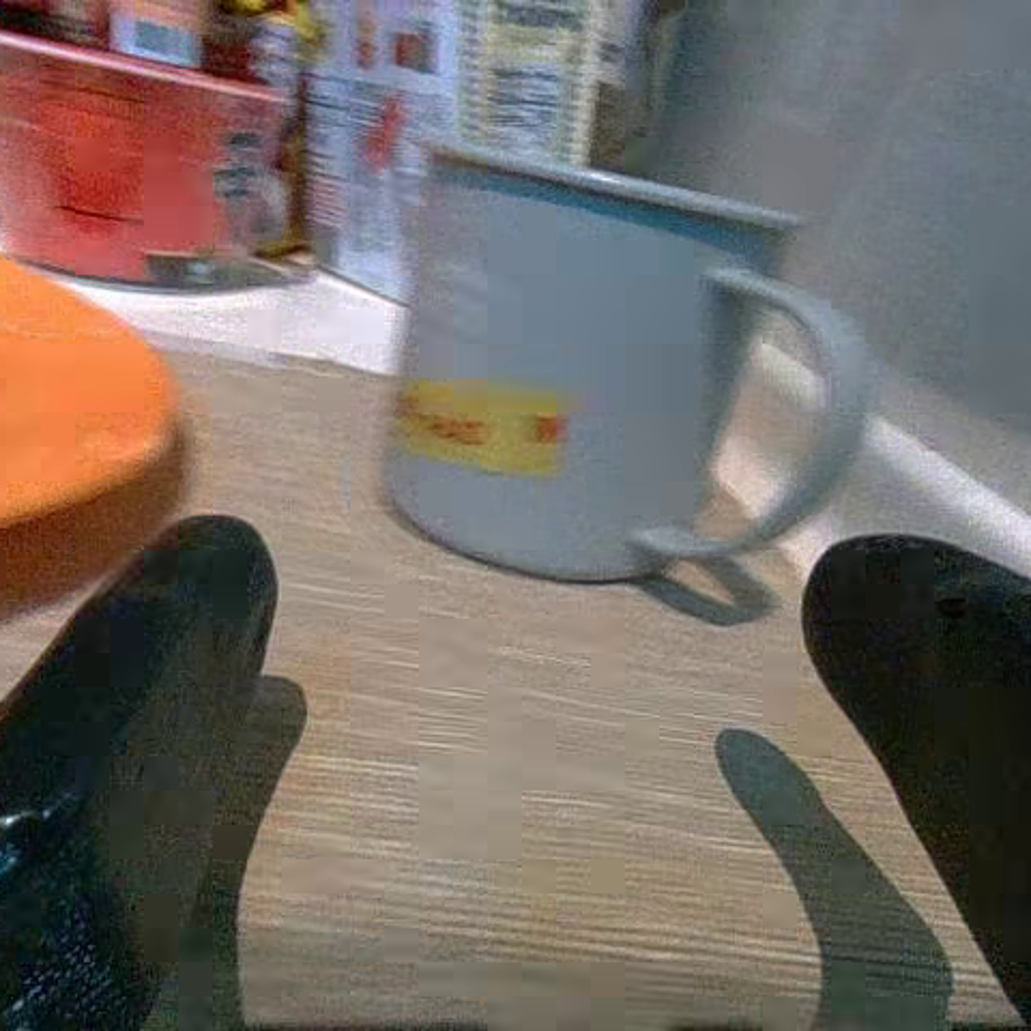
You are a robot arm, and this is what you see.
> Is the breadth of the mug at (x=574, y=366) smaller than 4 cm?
No
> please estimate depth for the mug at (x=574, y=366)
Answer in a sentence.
From the lens, the mug at (x=574, y=366) is about 15.9 cm away.
